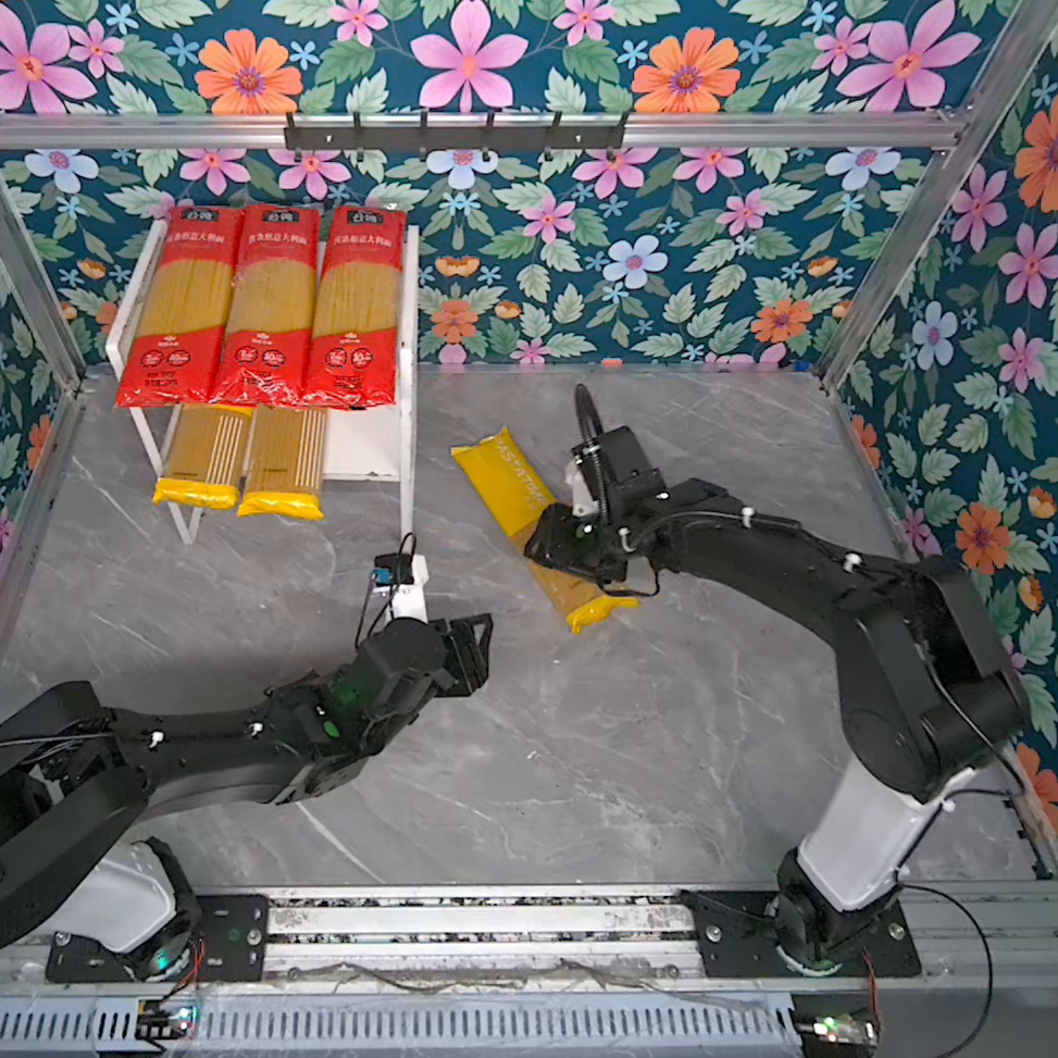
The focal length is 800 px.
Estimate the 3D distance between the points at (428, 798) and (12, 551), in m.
0.66
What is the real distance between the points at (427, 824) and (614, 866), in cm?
19.2
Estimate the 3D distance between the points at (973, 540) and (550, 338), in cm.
60.8
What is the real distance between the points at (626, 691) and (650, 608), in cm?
11.2
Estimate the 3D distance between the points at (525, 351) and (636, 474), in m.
0.52
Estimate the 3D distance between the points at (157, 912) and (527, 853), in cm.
37.1
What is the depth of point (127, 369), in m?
0.76
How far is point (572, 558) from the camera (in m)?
0.85
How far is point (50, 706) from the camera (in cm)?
47.6
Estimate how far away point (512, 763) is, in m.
0.87
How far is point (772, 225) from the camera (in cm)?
107.3
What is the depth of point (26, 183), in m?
1.03
